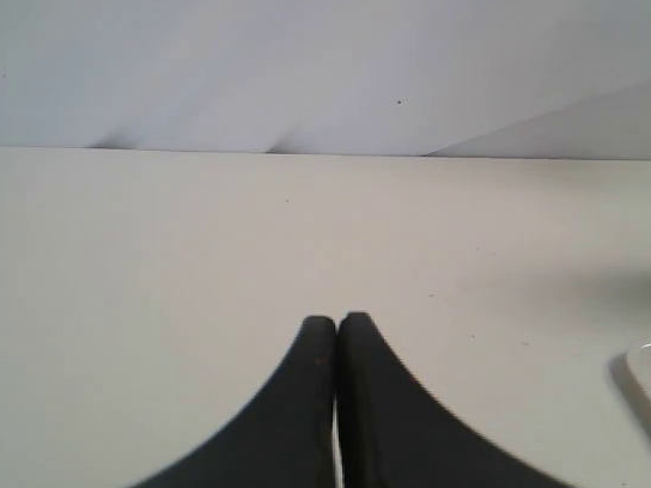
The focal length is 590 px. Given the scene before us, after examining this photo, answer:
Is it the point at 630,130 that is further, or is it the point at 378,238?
the point at 630,130

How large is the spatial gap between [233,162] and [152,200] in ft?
0.37

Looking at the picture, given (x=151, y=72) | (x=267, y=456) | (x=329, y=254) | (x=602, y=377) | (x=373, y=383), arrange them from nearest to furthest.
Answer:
1. (x=267, y=456)
2. (x=373, y=383)
3. (x=602, y=377)
4. (x=329, y=254)
5. (x=151, y=72)

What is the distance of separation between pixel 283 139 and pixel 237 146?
52 millimetres

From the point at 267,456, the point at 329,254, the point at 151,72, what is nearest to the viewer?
the point at 267,456

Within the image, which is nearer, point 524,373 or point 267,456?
point 267,456

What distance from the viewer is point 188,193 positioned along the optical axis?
1.853 feet

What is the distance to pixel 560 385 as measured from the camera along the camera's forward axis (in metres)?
0.35

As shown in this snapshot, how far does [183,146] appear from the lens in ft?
2.15

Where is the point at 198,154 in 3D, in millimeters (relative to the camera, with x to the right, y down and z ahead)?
(-140, -98, 645)

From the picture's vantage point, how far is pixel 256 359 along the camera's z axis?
368 millimetres

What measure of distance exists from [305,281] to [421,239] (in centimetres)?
11.6

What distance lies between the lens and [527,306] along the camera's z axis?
0.42 m

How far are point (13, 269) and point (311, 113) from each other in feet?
1.08

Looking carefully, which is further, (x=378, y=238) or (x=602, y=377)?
(x=378, y=238)

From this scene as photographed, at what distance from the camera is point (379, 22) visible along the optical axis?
0.58 meters

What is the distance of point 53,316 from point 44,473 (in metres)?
0.13

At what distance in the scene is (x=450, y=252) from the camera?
482mm

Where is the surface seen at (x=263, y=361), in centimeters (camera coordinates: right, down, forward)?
(-3.8, 7.3, 36.7)

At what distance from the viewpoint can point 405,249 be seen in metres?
0.48

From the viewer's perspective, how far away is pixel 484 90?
2.074ft

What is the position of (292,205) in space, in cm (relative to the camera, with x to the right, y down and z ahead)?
(-3.1, -3.6, 54.8)

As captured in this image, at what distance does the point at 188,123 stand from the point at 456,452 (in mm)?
613
